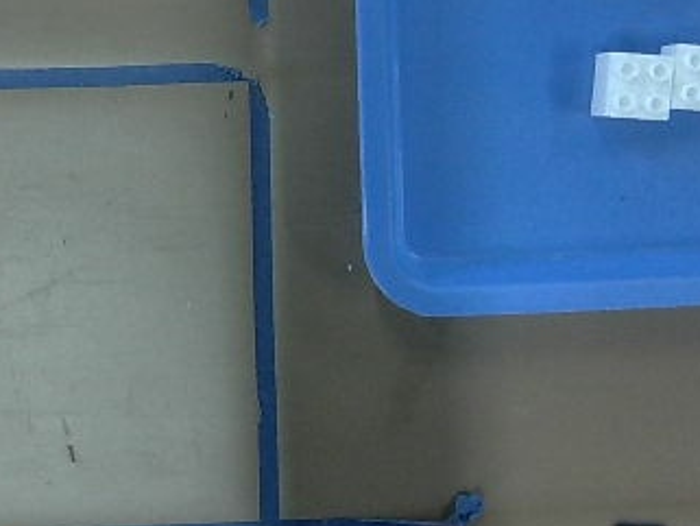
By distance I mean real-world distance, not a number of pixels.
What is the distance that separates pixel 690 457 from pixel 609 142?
0.566 feet

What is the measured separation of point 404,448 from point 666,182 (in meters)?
0.194

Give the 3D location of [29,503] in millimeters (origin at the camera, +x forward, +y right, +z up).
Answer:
(526, -168, -126)

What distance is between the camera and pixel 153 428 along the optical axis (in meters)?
0.528

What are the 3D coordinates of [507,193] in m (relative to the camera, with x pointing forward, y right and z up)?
(0.533, 0.080, 0.037)

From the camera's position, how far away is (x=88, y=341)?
516 millimetres

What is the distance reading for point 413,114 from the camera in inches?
20.49

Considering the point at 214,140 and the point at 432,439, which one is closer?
the point at 214,140

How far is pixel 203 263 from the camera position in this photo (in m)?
0.518

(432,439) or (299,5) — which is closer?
(299,5)

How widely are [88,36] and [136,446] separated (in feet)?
0.702

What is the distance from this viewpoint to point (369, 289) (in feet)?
1.742

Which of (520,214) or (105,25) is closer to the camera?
(105,25)

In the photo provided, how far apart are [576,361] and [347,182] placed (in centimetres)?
15.3

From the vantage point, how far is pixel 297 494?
0.544 meters

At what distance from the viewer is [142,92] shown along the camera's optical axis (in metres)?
0.499

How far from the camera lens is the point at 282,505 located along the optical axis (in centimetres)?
54.4

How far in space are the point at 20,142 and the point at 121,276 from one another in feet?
0.280

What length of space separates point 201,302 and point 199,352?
0.026 metres

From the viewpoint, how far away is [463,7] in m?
0.514

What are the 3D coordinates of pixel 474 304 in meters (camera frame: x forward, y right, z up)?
(0.511, 0.060, -0.020)
